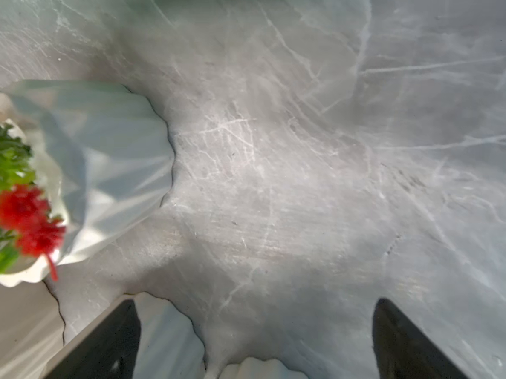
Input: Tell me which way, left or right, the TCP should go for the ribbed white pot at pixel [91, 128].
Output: left
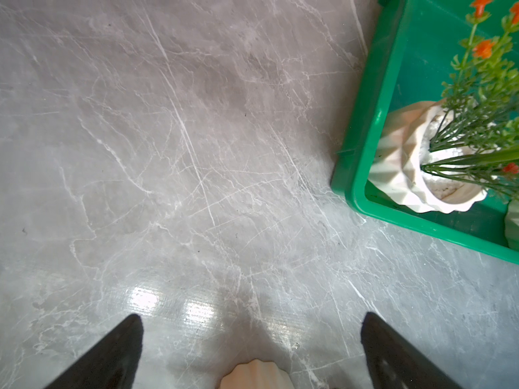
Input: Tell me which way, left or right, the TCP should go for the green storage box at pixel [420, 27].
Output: right
